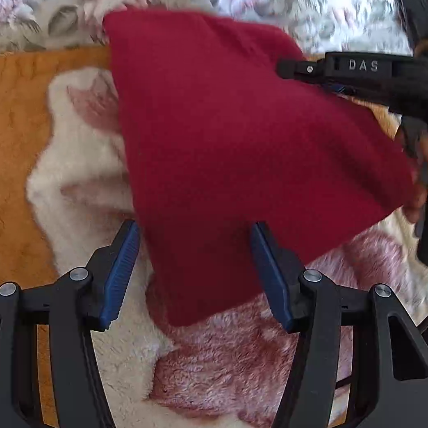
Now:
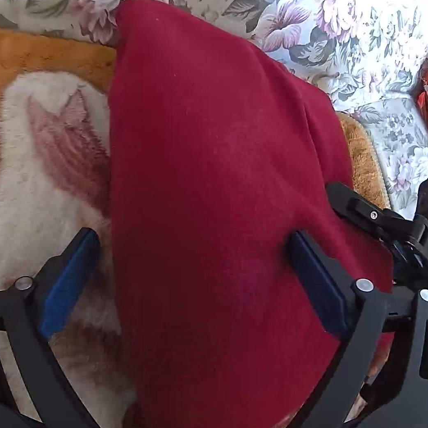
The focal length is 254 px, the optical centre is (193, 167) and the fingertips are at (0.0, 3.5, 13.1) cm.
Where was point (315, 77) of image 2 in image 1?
[290, 26]
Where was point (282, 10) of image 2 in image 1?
out of view
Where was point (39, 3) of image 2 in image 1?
[57, 28]
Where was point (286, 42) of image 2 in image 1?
[249, 6]
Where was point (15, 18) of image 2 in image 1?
[42, 43]
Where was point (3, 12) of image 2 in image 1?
[32, 40]
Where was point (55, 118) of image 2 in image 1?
[87, 93]
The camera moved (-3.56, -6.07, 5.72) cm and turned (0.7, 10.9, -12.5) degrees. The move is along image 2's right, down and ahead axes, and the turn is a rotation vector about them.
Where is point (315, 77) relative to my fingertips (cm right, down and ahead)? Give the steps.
Match in image 1: (290, 26)
Lens distortion: too large to triangulate
Depth by eye ≈ 28.4 cm
Right of the camera ≈ 15.6 cm
Down from the camera ≈ -11.6 cm
From the fingertips = (right, down, depth) - fingertips = (15.6, -11.6, 28.4) - (0.0, 3.5, 13.1) = (15.6, -15.1, 15.3) cm
If I closed now, would that point be between the fingertips? no
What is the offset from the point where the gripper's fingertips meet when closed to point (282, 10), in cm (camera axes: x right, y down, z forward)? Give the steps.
Match in image 1: out of view, so can't triangulate
Depth by eye ≈ 20.5 cm
Right of the camera ≈ 8.8 cm
Down from the camera ≈ -15.7 cm
From the fingertips = (right, down, depth) - fingertips = (8.8, -15.7, 20.5) - (0.0, 3.5, 13.1) = (8.8, -19.2, 7.4) cm
If I closed now, would that point be between the fingertips? no
